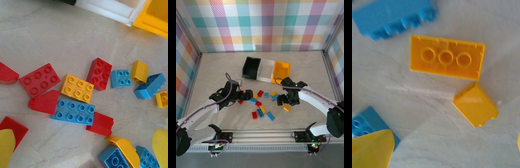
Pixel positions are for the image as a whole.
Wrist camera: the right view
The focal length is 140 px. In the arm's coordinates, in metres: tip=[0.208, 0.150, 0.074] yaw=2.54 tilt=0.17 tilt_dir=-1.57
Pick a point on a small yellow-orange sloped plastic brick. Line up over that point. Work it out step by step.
Small yellow-orange sloped plastic brick: at (475, 104)
Spot straight below the gripper: (459, 103)
Error right in the picture ≈ 0.016 m
Error up in the picture ≈ 0.000 m
Picture right, in the arm's axes = (cos(yaw), sin(yaw)) = (cos(2.54), sin(2.54)) = (-0.824, 0.566)
Picture up, in the arm's axes = (-sin(yaw), cos(yaw)) = (-0.566, -0.824)
Move = error right * picture right + error up * picture up = 0.016 * (-0.824, 0.566) + 0.000 * (-0.566, -0.824) = (-0.013, 0.009) m
Goal = tip + move = (0.208, 0.150) + (-0.013, 0.009) = (0.195, 0.159) m
Length of the move = sqrt((-0.013)^2 + 0.009^2) = 0.016 m
Already lined up (within 0.02 m)? 0.016 < 0.02, so yes
